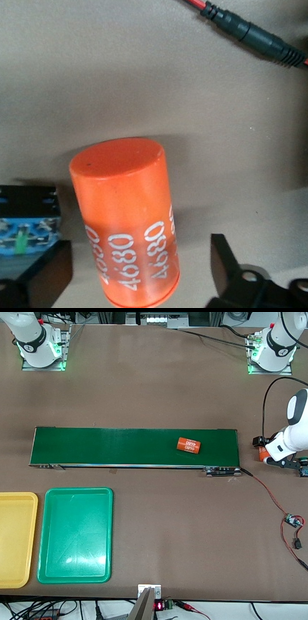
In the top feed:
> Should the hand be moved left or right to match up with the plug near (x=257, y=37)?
right
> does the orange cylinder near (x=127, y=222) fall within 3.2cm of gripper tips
No
